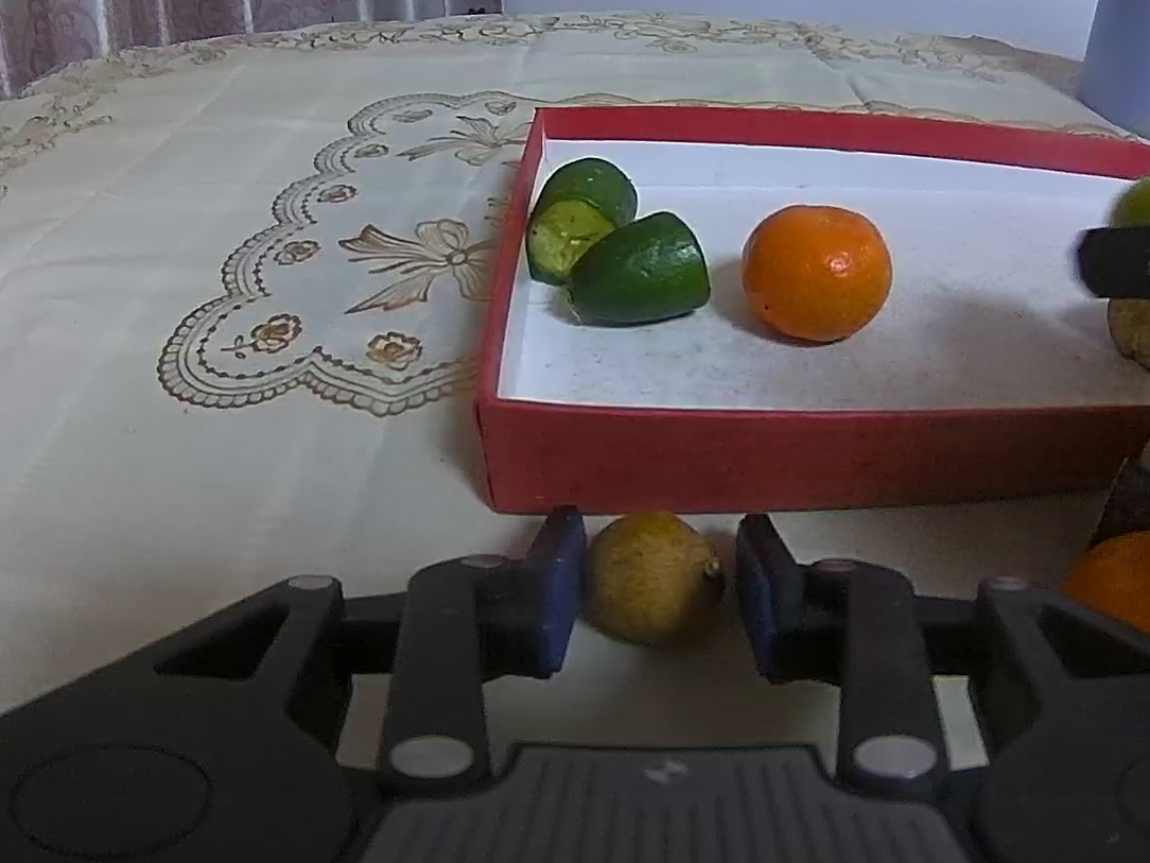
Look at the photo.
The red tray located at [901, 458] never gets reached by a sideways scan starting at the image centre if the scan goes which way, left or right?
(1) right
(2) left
2
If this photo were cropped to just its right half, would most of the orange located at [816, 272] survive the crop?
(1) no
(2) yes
2
